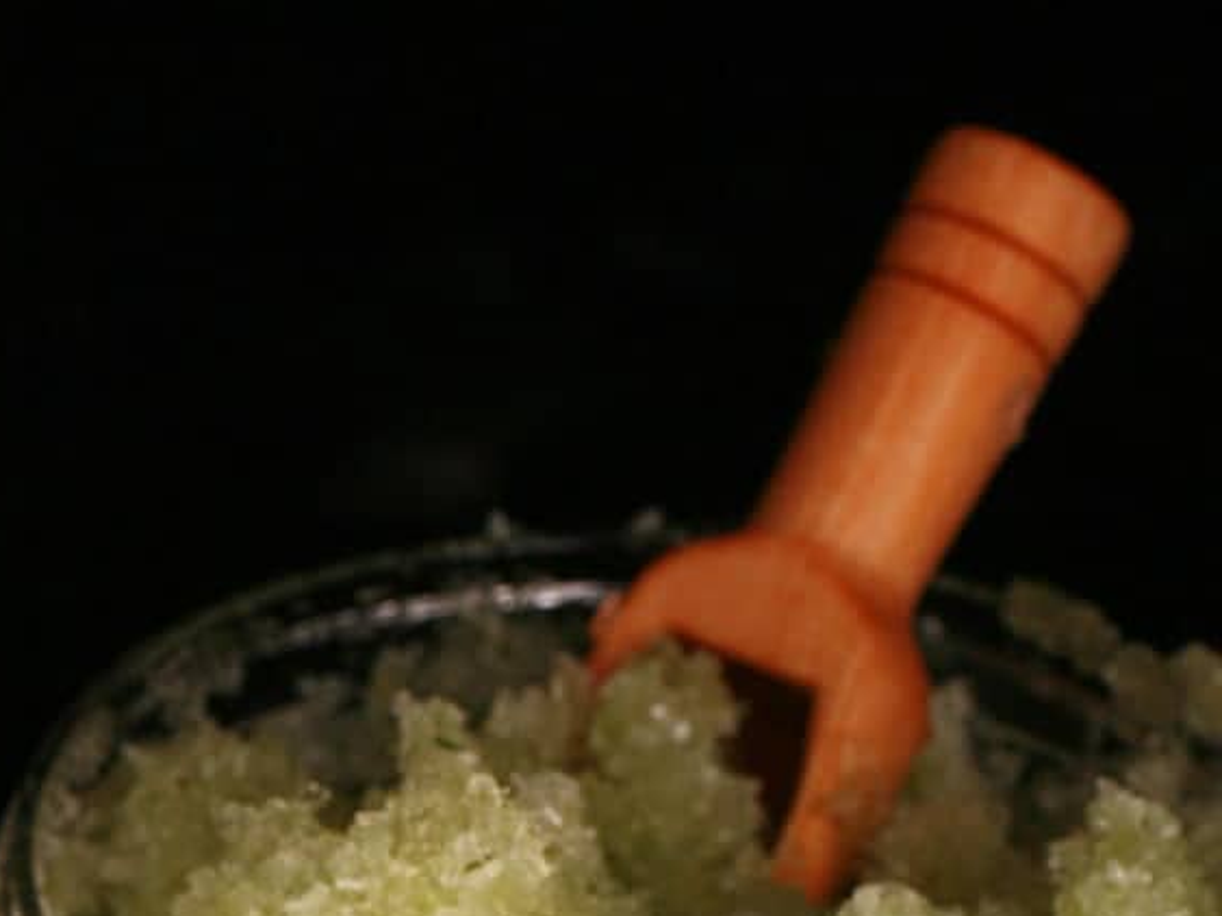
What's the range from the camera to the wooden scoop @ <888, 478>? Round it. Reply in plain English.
Roughly 50 centimetres.
